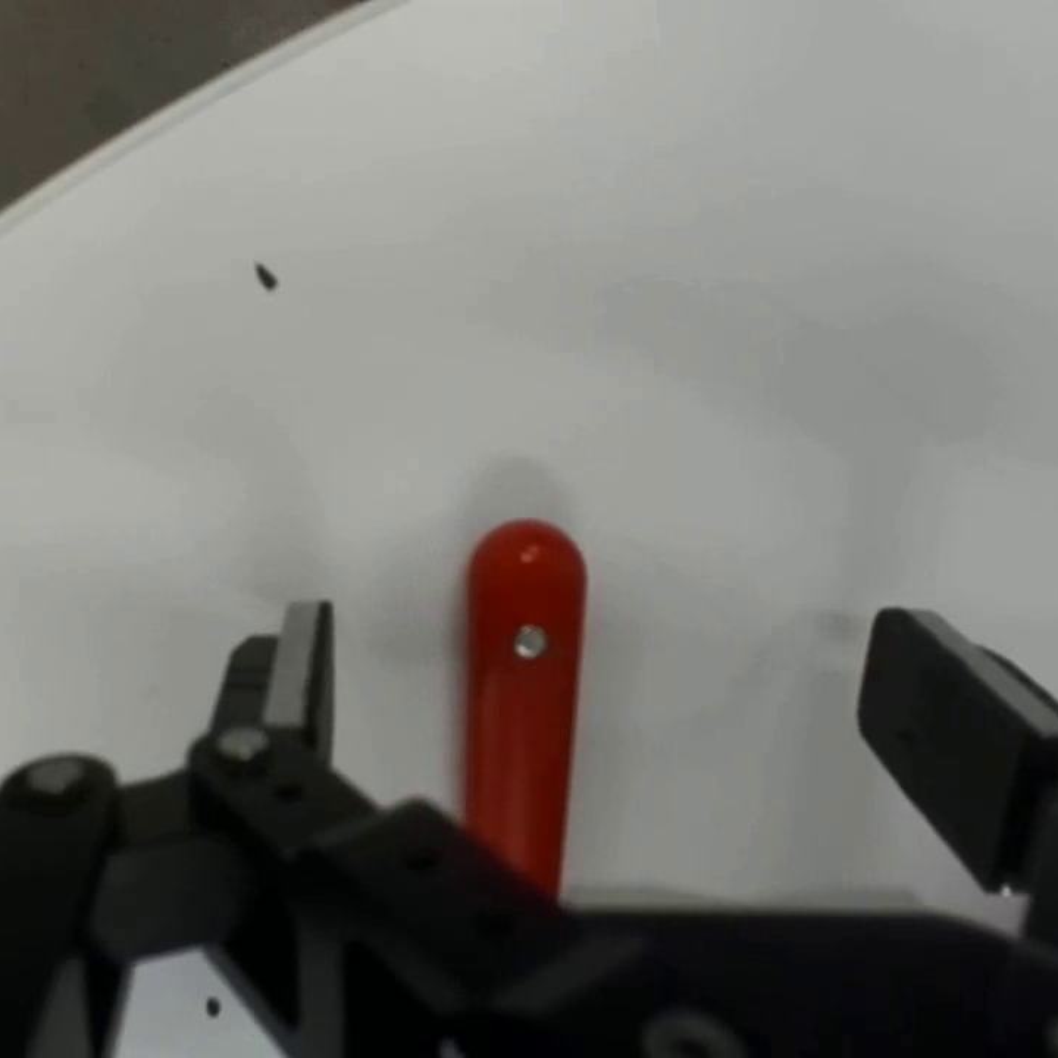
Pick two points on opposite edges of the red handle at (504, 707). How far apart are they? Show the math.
True span ≈ 1.7 cm
Edges: (462, 707), (576, 709)
Span in the image = √((576 − 462)² + (709 − 707)²) = 114 px
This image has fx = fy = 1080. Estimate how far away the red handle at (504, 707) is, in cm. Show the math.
Distance = focal length × true span ÷ span in the image = 1080 × 1.7 ÷ 114 = 16.1 cm
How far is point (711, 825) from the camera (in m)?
0.177
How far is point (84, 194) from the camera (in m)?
0.157
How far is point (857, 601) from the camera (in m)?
0.169
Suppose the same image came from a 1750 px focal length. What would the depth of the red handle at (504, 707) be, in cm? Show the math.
Distance = focal length × true span ÷ span in the image = 1750 × 1.7 ÷ 114 = 26.1 cm
